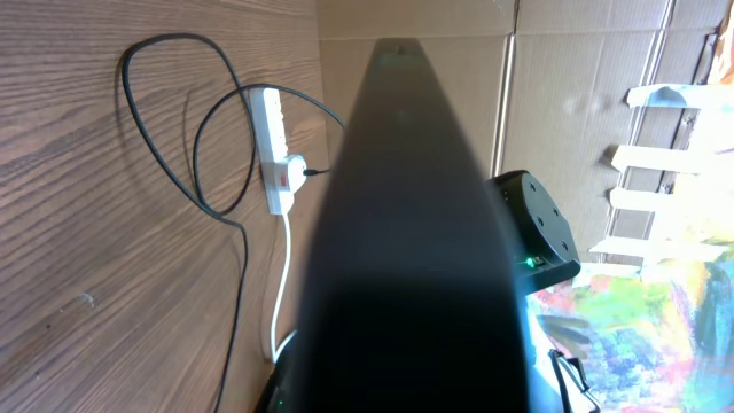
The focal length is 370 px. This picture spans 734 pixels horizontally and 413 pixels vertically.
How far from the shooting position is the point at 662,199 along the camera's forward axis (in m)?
0.916

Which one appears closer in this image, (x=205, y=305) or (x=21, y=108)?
(x=21, y=108)

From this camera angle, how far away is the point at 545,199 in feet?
0.778

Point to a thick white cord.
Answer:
[281,288]

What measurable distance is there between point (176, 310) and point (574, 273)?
369mm

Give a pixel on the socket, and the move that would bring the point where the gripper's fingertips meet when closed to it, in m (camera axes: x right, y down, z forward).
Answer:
(273, 138), offset (-0.143, -0.138, 0.471)

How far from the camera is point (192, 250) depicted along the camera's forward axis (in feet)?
1.354

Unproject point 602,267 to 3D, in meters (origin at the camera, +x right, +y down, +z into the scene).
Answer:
(0.648, 0.168, 1.020)

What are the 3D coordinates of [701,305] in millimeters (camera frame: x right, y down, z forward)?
(929, 275, 1028)

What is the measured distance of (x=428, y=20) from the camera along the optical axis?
0.815 metres

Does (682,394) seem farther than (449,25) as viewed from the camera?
Yes

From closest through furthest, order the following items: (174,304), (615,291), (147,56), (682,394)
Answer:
(147,56) → (174,304) → (615,291) → (682,394)

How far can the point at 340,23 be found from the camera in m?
0.848

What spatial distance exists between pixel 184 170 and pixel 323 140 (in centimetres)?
55.3

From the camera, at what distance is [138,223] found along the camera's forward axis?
33.2 centimetres

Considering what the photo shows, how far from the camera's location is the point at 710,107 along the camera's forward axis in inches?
32.10

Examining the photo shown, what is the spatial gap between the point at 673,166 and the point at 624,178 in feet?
0.351

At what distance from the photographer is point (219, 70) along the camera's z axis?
0.458 m

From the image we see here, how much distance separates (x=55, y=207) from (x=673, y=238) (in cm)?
123.2
